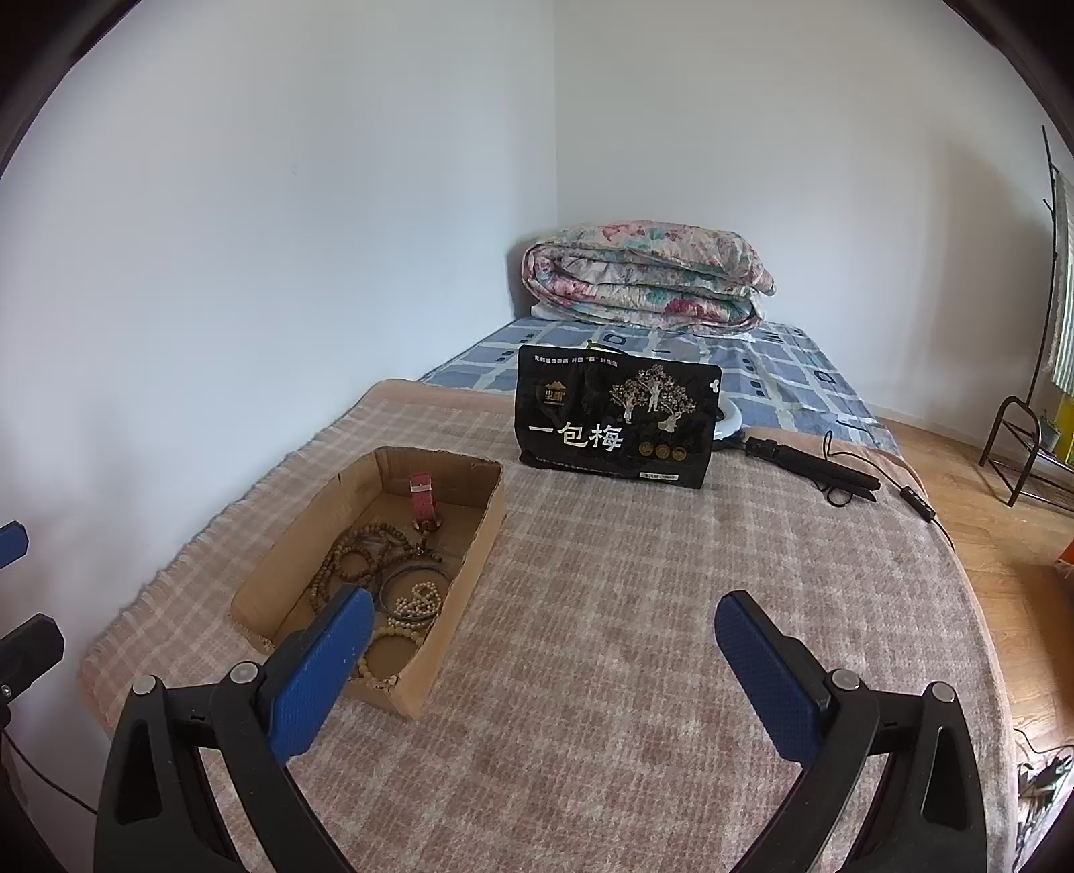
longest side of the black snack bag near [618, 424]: 235 millimeters.
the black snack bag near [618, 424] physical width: 149 millimeters.
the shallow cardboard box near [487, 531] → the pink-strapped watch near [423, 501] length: 68 millimeters.
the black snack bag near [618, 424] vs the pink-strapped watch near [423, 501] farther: The black snack bag.
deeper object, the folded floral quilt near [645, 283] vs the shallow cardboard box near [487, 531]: The folded floral quilt.
